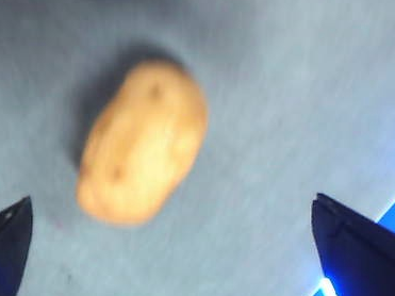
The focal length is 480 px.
For the fingers to line up with the potato at (142,142), the hand should shift 0.016 m left.
The along-axis distance from the fingertips to the potato at (142,142) works out to 0.110 m.
